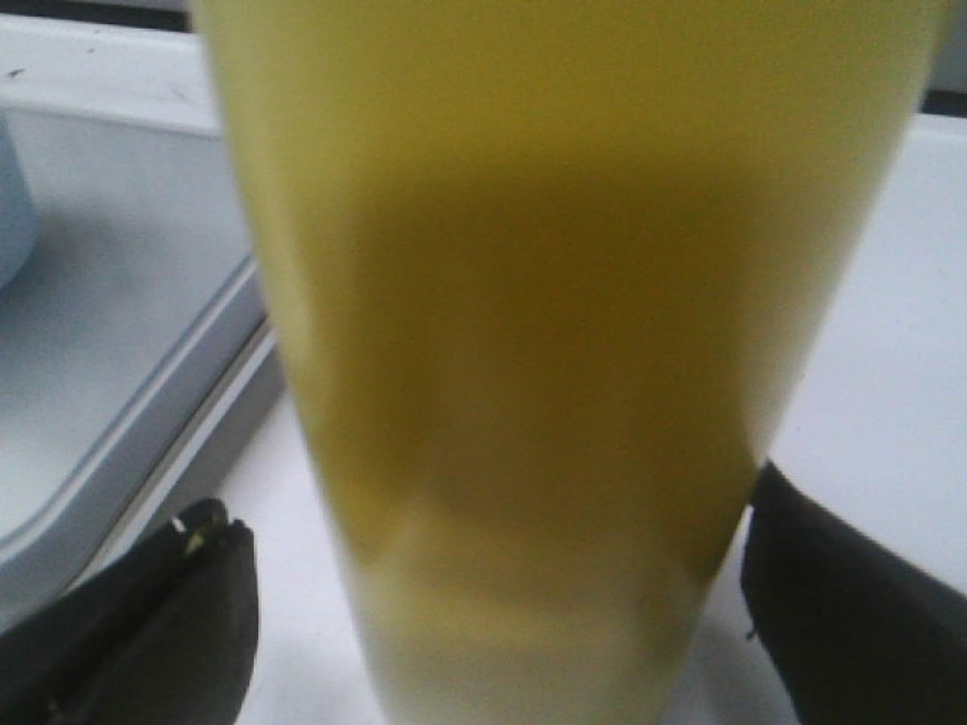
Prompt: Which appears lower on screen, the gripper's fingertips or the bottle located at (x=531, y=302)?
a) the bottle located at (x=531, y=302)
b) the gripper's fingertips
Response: b

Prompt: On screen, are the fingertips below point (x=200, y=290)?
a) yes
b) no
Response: a

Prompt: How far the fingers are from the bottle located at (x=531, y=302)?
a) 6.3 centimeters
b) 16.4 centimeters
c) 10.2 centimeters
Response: a

